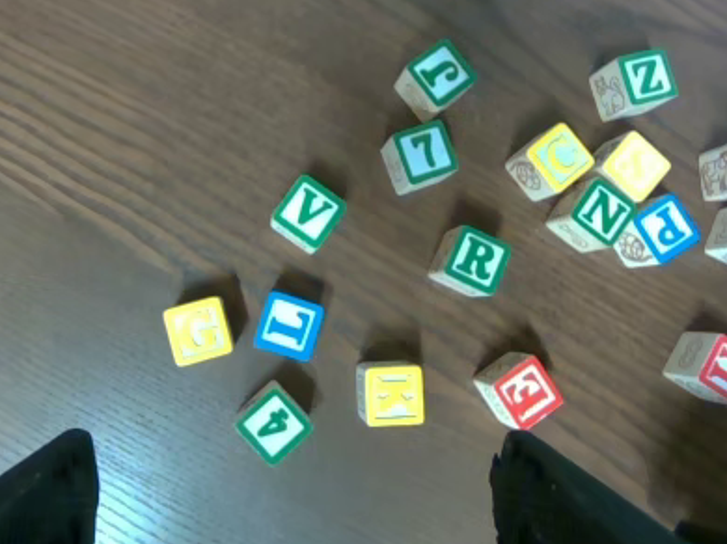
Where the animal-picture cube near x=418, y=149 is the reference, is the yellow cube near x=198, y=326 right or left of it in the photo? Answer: left
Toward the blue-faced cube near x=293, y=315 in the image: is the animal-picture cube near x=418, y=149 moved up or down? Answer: down
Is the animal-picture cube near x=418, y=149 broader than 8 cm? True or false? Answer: false
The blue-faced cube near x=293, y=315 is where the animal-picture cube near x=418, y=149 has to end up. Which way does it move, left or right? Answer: left
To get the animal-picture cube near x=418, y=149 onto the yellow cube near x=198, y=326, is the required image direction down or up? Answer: down
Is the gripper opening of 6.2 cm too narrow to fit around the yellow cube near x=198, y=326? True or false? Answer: false
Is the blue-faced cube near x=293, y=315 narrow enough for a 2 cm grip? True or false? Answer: false
